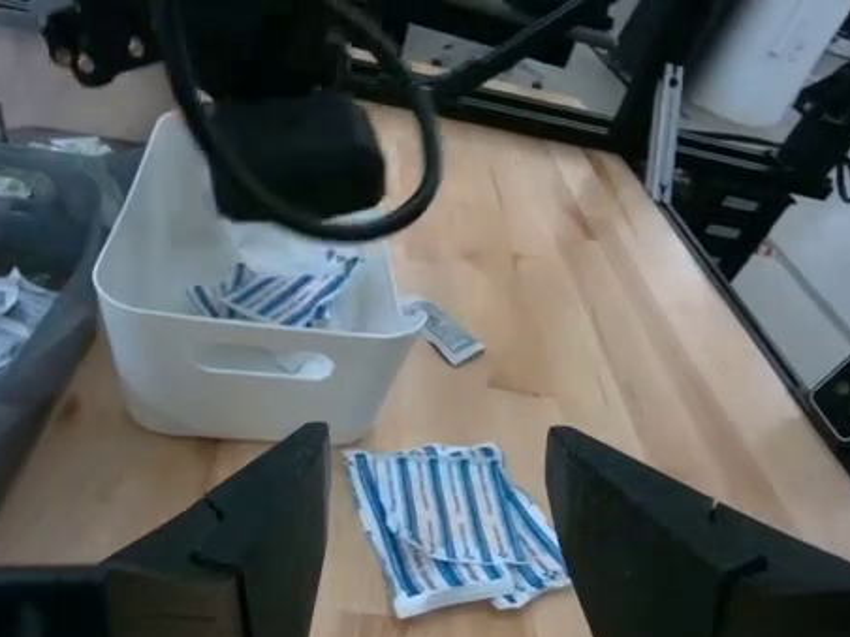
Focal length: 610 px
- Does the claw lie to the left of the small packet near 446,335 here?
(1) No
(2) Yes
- (2) Yes
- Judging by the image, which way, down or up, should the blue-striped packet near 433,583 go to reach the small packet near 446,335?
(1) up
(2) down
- (1) up
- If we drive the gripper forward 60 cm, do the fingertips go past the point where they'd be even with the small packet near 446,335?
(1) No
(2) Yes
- (2) Yes
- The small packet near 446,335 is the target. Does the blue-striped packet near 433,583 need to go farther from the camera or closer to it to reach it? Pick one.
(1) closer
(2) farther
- (2) farther
